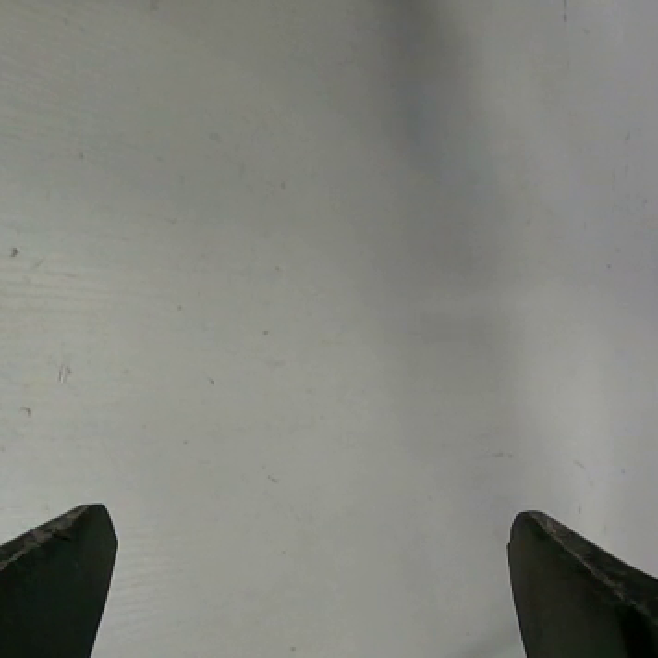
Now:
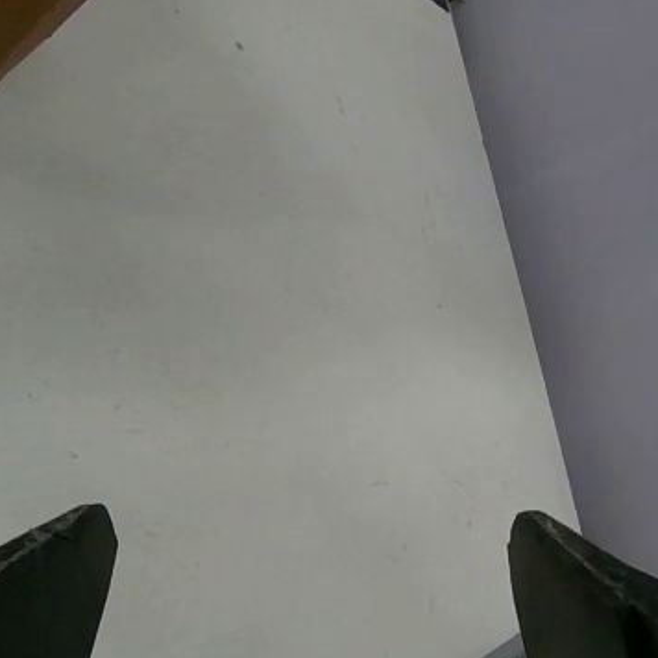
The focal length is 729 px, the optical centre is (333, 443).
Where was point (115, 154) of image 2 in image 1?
[318, 33]
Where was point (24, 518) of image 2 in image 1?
[151, 443]
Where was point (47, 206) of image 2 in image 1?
[235, 86]
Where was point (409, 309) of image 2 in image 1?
[578, 265]
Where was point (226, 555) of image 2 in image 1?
[340, 510]
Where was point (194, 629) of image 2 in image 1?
[294, 583]
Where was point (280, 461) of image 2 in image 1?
[413, 416]
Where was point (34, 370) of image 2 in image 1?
[188, 279]
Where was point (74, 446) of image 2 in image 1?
[214, 371]
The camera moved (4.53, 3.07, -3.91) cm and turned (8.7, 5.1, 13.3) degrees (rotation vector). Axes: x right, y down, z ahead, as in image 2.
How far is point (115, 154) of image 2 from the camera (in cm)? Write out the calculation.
In image 1: (318, 33)
Lens distortion: small
Corrected for the turn = (318, 33) rotated by (-8.7, -5.1, -13.3) degrees = (180, 184)
Parallax in x = 180 - 115 = 65 px
Pixels from centre = 180 - 333 = -153 px
Depth = (focal length × move right - pixels from centre × move ahead) / parallax = (729 × 4.53 - (-153) × (-3.91)) / 65 = (3302.37 - 598.23) / 65 = 2704.14 / 65 = 41.6 cm
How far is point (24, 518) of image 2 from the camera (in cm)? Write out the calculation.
In image 1: (151, 443)
Lens distortion: small
Corrected for the turn = (151, 443) rotated by (-8.7, -5.1, -13.3) degrees = (95, 607)
Parallax in y = 607 - 518 = 89 px
Pixels from centre = 607 - 443 = 164 px
Depth = (focal length × move down - pixels from centre × move ahead) / parallax = (729 × 3.07 - 164 × (-3.91)) / 89 = (2238.03 - (-641.24)) / 89 = 2879.27 / 89 = 32.4 cm
